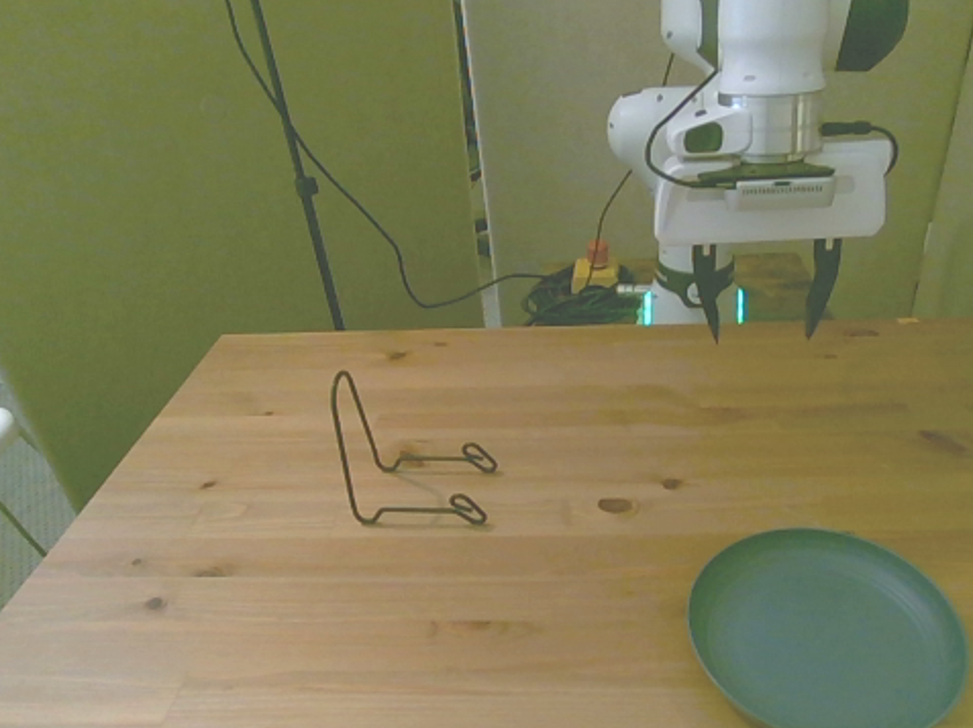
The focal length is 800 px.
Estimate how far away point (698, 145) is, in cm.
65.1
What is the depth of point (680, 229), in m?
0.697
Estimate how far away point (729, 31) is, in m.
0.621
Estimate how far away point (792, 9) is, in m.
0.593
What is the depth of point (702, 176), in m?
0.670
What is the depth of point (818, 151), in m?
0.665
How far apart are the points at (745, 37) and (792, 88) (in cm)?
5.3
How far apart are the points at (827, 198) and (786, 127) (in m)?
0.081
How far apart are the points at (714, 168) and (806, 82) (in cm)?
9.4
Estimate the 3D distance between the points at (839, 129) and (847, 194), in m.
0.054
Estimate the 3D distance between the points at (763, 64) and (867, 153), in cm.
12.1
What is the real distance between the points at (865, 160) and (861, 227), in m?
0.057
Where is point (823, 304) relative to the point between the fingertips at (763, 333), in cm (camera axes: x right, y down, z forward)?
4.8, -2.4, -2.8
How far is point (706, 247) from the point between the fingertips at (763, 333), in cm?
10.6
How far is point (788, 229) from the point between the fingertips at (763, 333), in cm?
10.7
